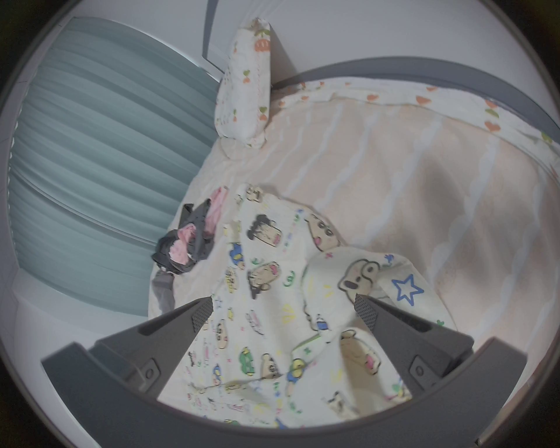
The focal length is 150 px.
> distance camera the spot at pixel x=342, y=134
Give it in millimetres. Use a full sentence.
In camera coordinates, the spot at pixel x=342, y=134 has a depth of 202 millimetres.
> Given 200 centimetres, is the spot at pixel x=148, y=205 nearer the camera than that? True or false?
True.
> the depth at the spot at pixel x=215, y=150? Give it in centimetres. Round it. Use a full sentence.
From the viewpoint of this photo, the spot at pixel x=215, y=150 is 78 centimetres away.
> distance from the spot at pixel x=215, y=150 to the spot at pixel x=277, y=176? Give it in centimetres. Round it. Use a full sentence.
Going straight from the spot at pixel x=215, y=150 to the spot at pixel x=277, y=176 covers 68 centimetres.
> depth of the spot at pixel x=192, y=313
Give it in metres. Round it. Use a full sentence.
From where the picture was taken, the spot at pixel x=192, y=313 is about 0.07 metres away.
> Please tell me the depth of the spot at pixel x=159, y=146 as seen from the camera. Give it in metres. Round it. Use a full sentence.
The z-distance from the camera to the spot at pixel x=159, y=146 is 0.97 metres.
